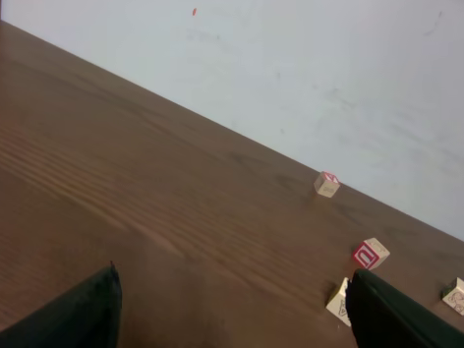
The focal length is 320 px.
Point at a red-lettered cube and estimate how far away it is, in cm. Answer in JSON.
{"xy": [372, 253], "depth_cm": 41.3}
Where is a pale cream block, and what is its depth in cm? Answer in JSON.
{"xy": [461, 297], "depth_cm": 41.7}
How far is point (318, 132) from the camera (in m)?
0.576
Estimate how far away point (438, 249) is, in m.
0.552
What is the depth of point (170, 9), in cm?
52.8
